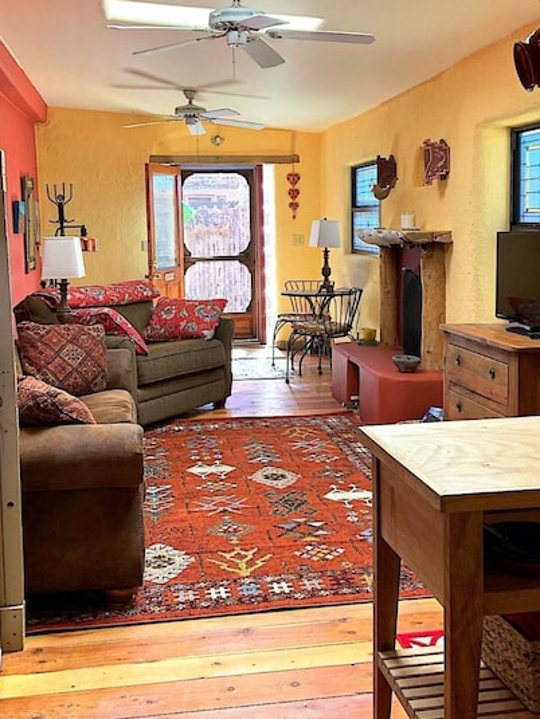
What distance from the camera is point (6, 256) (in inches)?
97.3

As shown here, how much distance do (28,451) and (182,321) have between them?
3308 mm

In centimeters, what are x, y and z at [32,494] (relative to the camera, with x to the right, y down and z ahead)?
(-86, 49, 285)

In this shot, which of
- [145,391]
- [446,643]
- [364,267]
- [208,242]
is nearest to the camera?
[446,643]

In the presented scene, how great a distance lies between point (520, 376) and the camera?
3.47 m

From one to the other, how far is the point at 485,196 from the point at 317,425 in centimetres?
194

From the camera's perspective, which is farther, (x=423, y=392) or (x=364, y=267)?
(x=364, y=267)

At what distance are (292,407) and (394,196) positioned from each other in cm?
196

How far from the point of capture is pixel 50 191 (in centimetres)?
784

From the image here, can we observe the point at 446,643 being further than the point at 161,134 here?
No

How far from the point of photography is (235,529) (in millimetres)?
3677

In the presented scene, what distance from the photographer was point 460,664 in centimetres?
157

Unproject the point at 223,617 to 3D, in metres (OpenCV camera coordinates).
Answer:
(-0.17, 0.94, 2.89)

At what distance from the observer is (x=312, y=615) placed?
2.90 meters

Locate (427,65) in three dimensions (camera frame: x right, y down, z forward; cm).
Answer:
(106, -199, 508)

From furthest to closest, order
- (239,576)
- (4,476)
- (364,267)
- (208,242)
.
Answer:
(208,242)
(364,267)
(239,576)
(4,476)

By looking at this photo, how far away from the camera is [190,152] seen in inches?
333

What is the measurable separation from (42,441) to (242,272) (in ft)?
21.5

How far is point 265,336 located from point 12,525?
6.84m

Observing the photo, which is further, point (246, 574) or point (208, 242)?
point (208, 242)

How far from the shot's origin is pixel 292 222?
8900 millimetres

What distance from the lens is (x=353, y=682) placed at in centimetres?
247

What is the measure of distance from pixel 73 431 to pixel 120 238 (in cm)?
540
